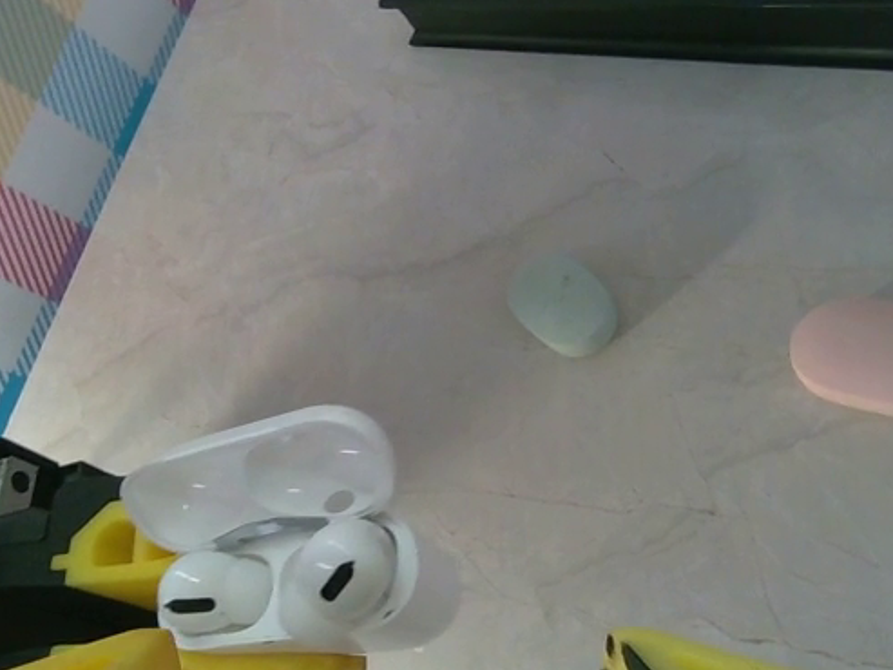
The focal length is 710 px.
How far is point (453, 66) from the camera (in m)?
0.484
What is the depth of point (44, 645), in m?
0.161
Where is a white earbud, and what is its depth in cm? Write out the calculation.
Position in the image: (211, 593)
Edge pixels: (158, 593), (270, 593)
Apparent size = 270 - 158 = 112 px
True size ≈ 2.1 cm
Depth = focal length × true size / apparent size = 710 × 2.1 / 112 = 13.3 cm
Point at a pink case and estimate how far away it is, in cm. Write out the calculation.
Position in the image: (866, 354)
Edge pixels: (868, 409), (889, 303)
Apparent size = √((889 - 868)² + (409 - 303)²) = 108 px
True size ≈ 4.2 cm
Depth = focal length × true size / apparent size = 710 × 4.2 / 108 = 27.6 cm
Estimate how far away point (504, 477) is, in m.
0.373
